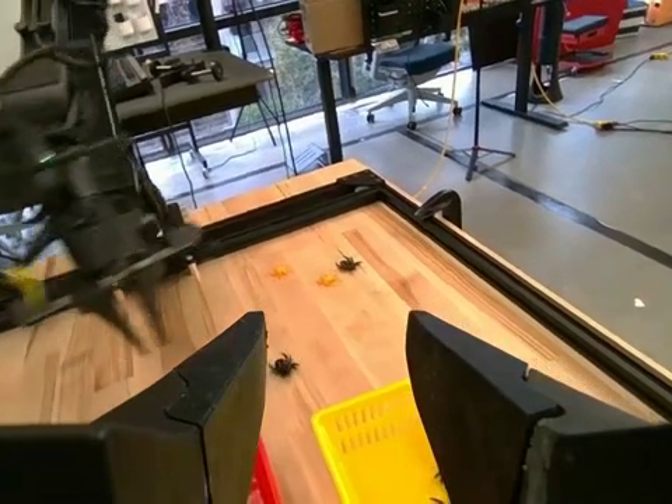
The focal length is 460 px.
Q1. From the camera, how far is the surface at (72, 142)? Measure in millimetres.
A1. Around 371 mm.

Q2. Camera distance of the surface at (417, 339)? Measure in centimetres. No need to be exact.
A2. Around 10 cm.

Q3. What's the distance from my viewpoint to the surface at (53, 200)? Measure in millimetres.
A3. Around 349 mm.

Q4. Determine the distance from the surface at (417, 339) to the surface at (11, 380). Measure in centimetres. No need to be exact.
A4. Around 58 cm.

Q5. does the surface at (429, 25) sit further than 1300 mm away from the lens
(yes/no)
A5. Yes.

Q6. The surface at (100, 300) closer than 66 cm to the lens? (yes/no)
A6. Yes.

